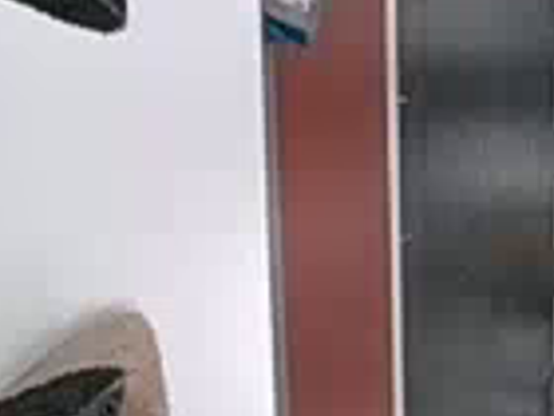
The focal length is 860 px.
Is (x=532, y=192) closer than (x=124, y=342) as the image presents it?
No

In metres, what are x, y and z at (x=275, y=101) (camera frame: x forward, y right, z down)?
(2.247, 0.003, -0.275)

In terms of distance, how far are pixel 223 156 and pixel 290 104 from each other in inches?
73.17

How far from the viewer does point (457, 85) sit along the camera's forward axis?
383.7 cm

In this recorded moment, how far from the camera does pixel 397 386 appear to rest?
3174mm

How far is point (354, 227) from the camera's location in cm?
275.8

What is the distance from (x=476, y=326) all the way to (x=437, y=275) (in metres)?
0.805

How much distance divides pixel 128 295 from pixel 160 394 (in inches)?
1.97

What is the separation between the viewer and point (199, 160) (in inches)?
18.28

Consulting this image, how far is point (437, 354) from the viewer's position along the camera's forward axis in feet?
11.981

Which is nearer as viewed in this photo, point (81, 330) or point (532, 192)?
point (81, 330)

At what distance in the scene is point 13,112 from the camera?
14.10 inches

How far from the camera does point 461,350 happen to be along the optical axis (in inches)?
158.28

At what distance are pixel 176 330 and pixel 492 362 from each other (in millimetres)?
4491

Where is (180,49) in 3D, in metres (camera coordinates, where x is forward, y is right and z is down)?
(0.446, -0.046, -0.080)

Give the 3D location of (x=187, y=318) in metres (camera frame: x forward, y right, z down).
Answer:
(0.459, -0.043, 0.057)

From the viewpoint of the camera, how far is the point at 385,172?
299.3 cm

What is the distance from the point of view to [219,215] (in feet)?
1.572

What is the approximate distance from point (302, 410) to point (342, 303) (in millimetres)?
385

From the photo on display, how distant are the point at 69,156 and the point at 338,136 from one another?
2.268 m
